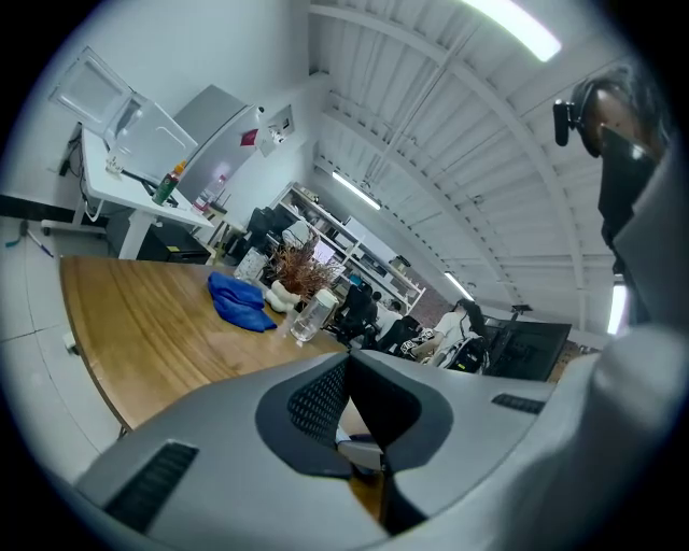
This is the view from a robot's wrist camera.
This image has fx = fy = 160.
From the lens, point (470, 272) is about 3.43 meters away.
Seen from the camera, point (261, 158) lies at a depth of 1.73 meters.
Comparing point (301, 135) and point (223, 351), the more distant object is point (301, 135).
